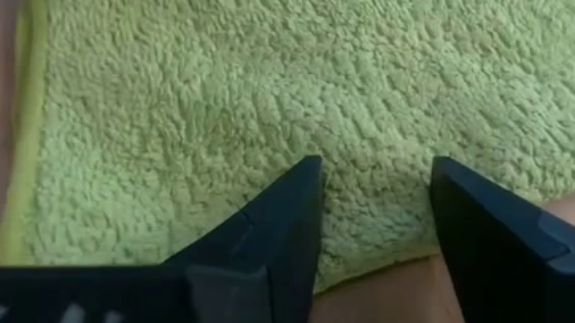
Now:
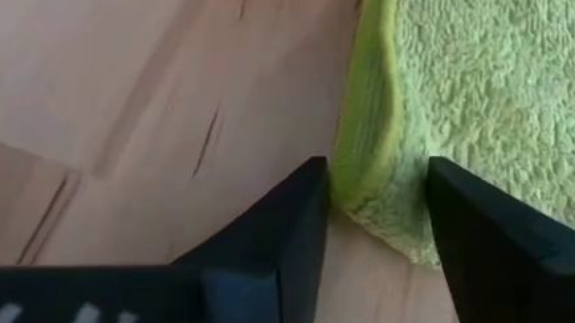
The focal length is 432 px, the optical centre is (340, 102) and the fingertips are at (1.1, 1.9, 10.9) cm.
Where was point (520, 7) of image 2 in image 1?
[201, 11]
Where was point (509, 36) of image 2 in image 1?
[197, 45]
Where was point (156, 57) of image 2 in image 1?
out of view
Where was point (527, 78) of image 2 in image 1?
[230, 73]
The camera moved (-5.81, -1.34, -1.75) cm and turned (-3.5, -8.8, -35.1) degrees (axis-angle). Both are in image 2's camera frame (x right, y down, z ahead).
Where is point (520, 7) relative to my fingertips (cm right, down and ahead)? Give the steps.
Match in image 1: (201, 11)
Lens distortion: small
Corrected for the turn = (201, 11) rotated by (3.5, 8.8, 35.1) degrees = (349, -57)
Parallax in x = 349 - 520 = -171 px
Pixels from centre = 349 - 340 = 9 px
Depth = (focal length × move right - pixels from centre × move ahead) / parallax = (432 × (-5.81) - 9 × (-1.75)) / (-171) = (-2509.92 - (-15.75)) / (-171) = -2494.17 / (-171) = 14.6 cm
Right of the camera = (x - centre x) × depth / focal length = (520 - 340) × 14.6 / 432 = 6.1 cm
Down from the camera = (y - centre y) × depth / focal length = (7 - 102) × 14.6 / 432 = -3.2 cm
From the fingertips = (right, down, depth) - fingertips = (6.1, -3.2, 14.6) - (1.1, 1.9, 10.9) = (5.0, -5.1, 3.7) cm
Between the fingers? no
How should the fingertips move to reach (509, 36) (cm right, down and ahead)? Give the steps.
Match in image 1: (197, 45)
Lens distortion: small
Corrected for the turn = (197, 45) rotated by (3.5, 8.8, 35.1) degrees = (327, -30)
Parallax in x = 327 - 509 = -182 px
Pixels from centre = 327 - 340 = -13 px
Depth = (focal length × move right - pixels from centre × move ahead) / parallax = (432 × (-5.81) - (-13) × (-1.75)) / (-182) = (-2509.92 - 22.75) / (-182) = -2532.67 / (-182) = 13.9 cm
Right of the camera = (x - centre x) × depth / focal length = (509 - 340) × 13.9 / 432 = 5.4 cm
Down from the camera = (y - centre y) × depth / focal length = (36 - 102) × 13.9 / 432 = -2.1 cm
From the fingertips = (right, down, depth) - fingertips = (5.4, -2.1, 13.9) - (1.1, 1.9, 10.9) = (4.3, -4.0, 3.0) cm
Between the fingers? no
